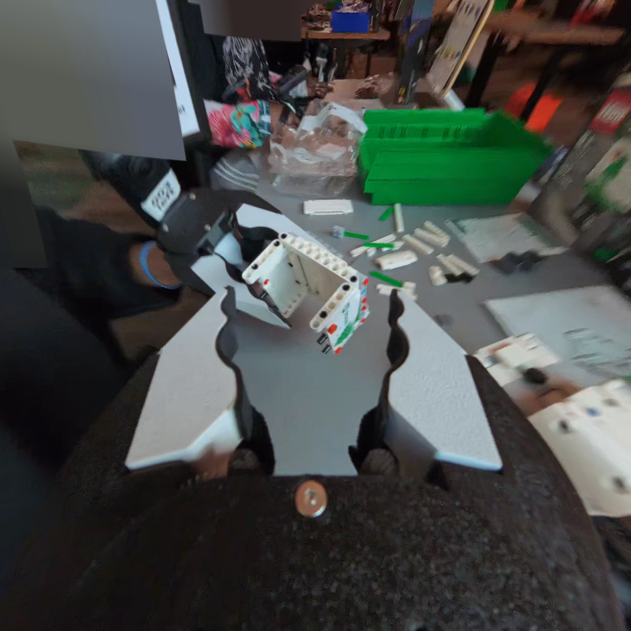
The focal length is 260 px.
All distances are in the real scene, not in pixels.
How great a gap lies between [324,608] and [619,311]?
1.582 ft

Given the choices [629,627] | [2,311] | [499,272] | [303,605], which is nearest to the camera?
[303,605]

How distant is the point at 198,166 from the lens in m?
0.93

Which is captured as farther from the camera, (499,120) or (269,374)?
(499,120)

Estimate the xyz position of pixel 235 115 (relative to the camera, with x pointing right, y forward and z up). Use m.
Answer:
(-0.234, 0.778, 0.588)

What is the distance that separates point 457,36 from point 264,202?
1158 millimetres

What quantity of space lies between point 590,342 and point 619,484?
0.734 ft

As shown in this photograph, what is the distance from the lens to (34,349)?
10.01 inches

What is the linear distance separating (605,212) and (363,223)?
1.085ft

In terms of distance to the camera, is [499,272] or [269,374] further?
[499,272]

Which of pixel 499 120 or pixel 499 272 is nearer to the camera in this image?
pixel 499 272

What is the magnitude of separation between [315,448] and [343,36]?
283.3cm

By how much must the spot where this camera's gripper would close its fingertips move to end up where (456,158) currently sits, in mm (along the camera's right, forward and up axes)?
(233, 283, 242)

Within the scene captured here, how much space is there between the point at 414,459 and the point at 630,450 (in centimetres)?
17.9

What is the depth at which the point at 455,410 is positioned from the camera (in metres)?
0.07

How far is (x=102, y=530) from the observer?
0.05 meters

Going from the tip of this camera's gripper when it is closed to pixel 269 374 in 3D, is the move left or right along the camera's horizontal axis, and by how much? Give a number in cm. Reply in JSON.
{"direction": "left", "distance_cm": 5.0}

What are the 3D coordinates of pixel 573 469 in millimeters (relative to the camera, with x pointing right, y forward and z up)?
(154, 157, -92)

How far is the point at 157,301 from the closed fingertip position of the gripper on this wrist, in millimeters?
373

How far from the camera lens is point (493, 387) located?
3.01 inches

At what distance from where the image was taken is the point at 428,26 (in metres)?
1.00

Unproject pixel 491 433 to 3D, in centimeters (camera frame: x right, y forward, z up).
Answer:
(4.3, 6.5, -2.9)

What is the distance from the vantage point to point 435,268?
38.5 cm

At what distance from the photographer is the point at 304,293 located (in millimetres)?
269

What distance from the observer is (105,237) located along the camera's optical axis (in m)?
0.37

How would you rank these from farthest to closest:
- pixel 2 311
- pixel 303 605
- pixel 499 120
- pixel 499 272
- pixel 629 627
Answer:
pixel 499 120 > pixel 499 272 > pixel 2 311 > pixel 629 627 > pixel 303 605

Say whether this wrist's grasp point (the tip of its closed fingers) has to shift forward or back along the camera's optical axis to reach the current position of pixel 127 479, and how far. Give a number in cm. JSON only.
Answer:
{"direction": "back", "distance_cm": 9.6}
